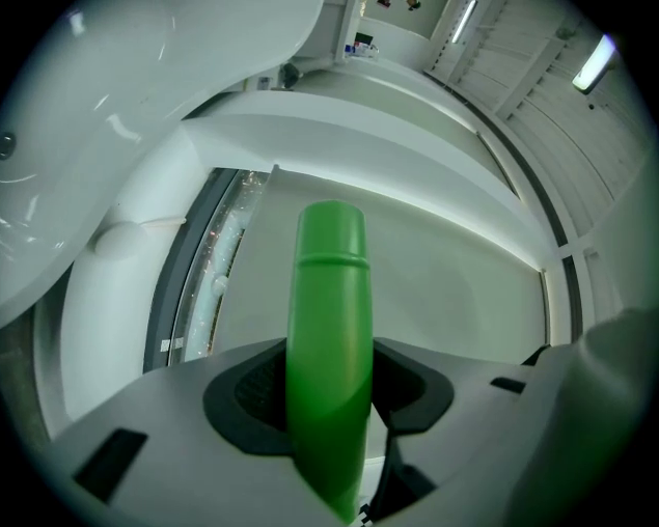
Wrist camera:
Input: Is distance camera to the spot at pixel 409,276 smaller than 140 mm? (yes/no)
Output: no
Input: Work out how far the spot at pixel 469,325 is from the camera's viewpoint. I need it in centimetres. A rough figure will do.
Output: Roughly 31 cm from the viewpoint.
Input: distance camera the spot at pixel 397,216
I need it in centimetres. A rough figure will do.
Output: It's about 38 cm away.
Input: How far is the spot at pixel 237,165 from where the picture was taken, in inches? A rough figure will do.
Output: Maybe 15 in.
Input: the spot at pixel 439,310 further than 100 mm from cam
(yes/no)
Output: yes
